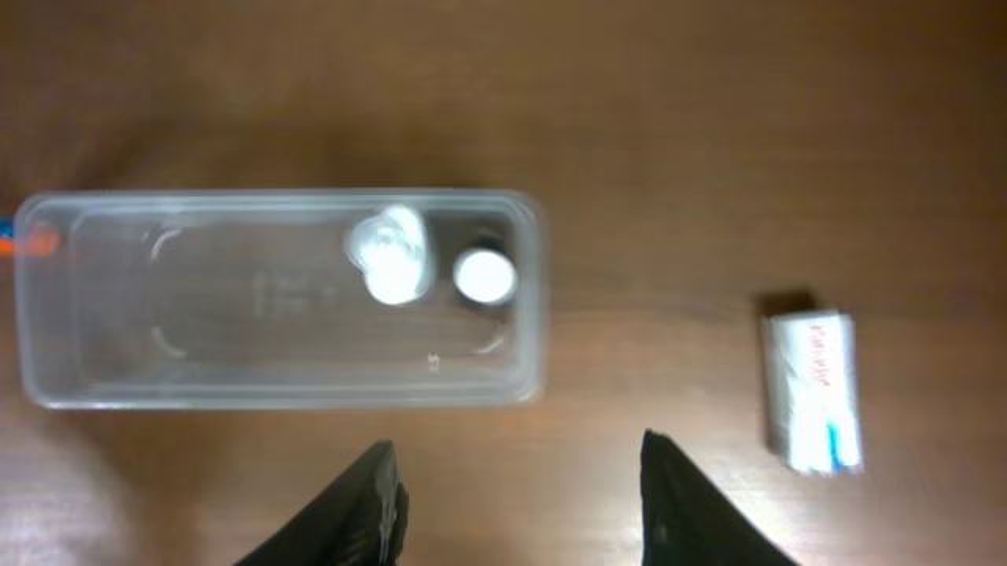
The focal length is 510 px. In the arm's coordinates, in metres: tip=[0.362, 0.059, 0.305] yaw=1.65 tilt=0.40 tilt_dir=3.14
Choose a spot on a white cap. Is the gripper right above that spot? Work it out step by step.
White cap: at (483, 268)
Where the gripper would land: (487, 313)
Error right in the image ≈ -0.002 m
Error up in the image ≈ 0.036 m
Image right, in the arm's axes = (cos(yaw), sin(yaw)) = (cos(1.65), sin(1.65)) = (-0.079, 0.997)
Image up, in the arm's axes = (-sin(yaw), cos(yaw)) = (-0.997, -0.079)
Move = error right × image right + error up × image up = -0.002 × (-0.079, 0.997) + 0.036 × (-0.997, -0.079) = (-0.036, -0.005) m
Goal = tip + move = (0.362, 0.059) + (-0.036, -0.005) = (0.326, 0.054) m
Length of the move = √((-0.036)² + (-0.005)²) = 0.036 m
Lined up (within 0.02 m)? 0.036 ≥ 0.02, so no
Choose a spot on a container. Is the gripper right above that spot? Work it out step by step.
Container: at (197, 305)
Where the gripper would land: (487, 313)
Error right in the image ≈ -0.234 m
Error up in the image ≈ 0.006 m
Image right, in the arm's axes = (cos(yaw), sin(yaw)) = (cos(1.65), sin(1.65)) = (-0.079, 0.997)
Image up, in the arm's axes = (-sin(yaw), cos(yaw)) = (-0.997, -0.079)
Move = error right × image right + error up × image up = -0.234 × (-0.079, 0.997) + 0.006 × (-0.997, -0.079) = (0.013, -0.234) m
Goal = tip + move = (0.362, 0.059) + (0.013, -0.234) = (0.375, -0.175) m
Length of the move = √(0.013² + (-0.234)²) = 0.234 m
Lined up (within 0.02 m)? 0.234 ≥ 0.02, so no
